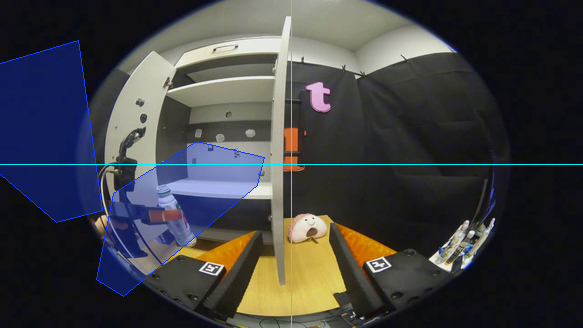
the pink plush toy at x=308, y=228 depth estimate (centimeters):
71.2
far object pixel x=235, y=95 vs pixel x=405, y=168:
pixel x=405, y=168
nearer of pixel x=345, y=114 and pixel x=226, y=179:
pixel x=226, y=179
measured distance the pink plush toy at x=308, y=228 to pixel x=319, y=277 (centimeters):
31.8
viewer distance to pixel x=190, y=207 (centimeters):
70.3
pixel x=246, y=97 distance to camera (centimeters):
64.8
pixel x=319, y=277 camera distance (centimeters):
43.3
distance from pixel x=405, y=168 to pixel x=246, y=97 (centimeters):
112.3
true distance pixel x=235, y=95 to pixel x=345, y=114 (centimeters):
85.0
